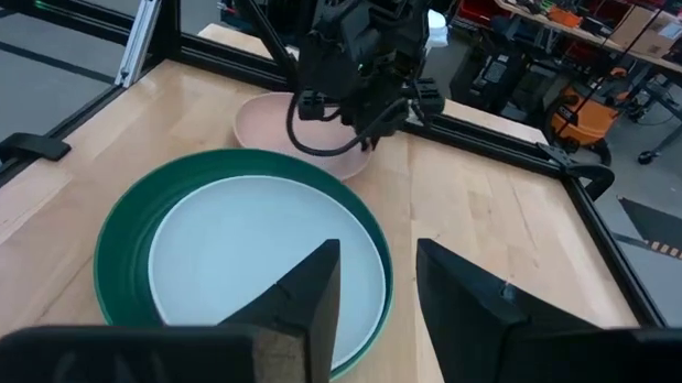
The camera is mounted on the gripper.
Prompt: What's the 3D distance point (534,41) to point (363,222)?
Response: ~3.222 meters.

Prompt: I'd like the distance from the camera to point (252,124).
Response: ~0.490 meters.

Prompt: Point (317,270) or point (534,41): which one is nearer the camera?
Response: Point (317,270).

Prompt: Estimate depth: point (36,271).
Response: ~0.284 meters.

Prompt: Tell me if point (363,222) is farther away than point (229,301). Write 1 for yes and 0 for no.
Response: 1

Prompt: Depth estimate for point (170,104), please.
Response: ~0.488 meters.

